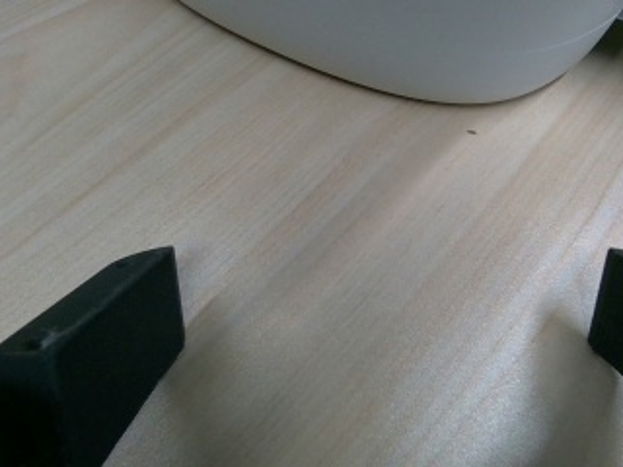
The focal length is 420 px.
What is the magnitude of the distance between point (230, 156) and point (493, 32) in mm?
77

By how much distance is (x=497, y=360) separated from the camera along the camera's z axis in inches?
3.68

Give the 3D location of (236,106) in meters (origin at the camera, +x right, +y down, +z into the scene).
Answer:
(-0.023, -0.040, 0.134)

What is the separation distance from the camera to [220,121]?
5.18 inches

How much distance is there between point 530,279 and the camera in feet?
0.33

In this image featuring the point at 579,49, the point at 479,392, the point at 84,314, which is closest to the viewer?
the point at 84,314

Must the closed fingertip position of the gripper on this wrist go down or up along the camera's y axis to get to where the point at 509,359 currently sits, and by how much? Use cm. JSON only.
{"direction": "down", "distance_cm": 2.1}

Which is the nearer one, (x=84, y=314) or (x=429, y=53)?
(x=84, y=314)

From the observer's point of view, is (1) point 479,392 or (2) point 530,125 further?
(2) point 530,125

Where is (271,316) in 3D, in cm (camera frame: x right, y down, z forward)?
(-0.9, 2.0, 10.3)

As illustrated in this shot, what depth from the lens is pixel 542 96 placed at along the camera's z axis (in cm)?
12.7

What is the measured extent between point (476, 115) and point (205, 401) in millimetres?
108

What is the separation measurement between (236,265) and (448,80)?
7.7cm

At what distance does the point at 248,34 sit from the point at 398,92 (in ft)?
0.18

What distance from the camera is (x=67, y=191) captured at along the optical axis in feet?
0.41

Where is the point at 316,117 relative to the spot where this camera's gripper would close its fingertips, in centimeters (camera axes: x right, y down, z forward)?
(-1.8, -4.3, 1.7)

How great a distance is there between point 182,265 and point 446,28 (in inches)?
3.51

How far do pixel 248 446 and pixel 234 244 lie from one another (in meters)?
0.05

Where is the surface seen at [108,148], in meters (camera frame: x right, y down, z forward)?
(-0.060, -0.025, 0.130)

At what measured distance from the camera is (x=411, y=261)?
106 mm

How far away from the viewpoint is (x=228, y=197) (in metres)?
0.12

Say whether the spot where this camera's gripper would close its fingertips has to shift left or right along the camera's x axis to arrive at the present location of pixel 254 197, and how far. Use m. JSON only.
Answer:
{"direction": "left", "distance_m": 0.035}

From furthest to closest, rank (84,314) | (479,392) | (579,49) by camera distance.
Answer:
(579,49), (479,392), (84,314)

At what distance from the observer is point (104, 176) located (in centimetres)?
12.6

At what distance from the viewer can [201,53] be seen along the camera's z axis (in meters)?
0.15

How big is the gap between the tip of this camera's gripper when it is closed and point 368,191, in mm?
20

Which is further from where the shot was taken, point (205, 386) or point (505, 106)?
point (505, 106)
